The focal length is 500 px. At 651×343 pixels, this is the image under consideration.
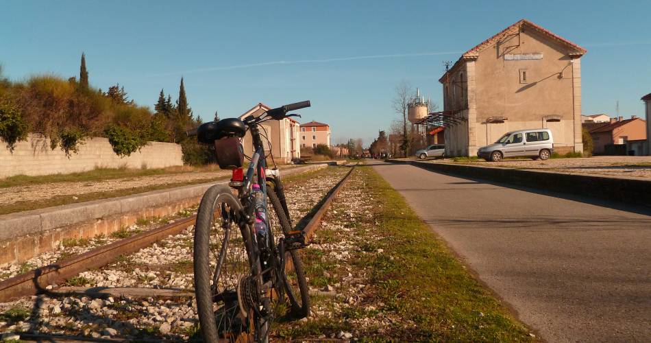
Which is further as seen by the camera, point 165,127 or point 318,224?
point 165,127

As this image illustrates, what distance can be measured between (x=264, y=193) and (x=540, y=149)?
3028 centimetres

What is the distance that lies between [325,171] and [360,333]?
3166 cm

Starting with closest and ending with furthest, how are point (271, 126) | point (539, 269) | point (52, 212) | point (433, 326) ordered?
point (433, 326), point (539, 269), point (52, 212), point (271, 126)

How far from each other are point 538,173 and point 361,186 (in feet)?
18.2

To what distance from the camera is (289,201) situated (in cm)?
1237

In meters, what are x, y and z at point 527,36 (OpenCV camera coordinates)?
(15.22, -10.20, 38.00)

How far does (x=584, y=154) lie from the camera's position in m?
38.8

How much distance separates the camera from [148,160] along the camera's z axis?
3272 cm

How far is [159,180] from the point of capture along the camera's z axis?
64.3 feet

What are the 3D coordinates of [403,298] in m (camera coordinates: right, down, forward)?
(0.59, 0.95, 3.80)

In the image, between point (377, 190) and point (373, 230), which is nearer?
point (373, 230)

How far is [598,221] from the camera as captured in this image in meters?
7.66

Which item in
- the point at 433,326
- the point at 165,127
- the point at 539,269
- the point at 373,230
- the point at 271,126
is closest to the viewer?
the point at 433,326

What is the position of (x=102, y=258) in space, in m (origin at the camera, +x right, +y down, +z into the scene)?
(-2.30, 0.89, 5.20)

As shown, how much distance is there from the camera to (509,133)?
3056 cm

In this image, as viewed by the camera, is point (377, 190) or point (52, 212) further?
point (377, 190)

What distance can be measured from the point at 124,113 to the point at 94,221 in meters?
27.0

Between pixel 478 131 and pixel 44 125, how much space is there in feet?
94.3

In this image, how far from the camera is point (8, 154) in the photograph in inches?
784

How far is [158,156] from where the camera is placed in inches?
1355

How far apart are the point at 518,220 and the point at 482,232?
130 cm

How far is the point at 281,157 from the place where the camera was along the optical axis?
214 ft
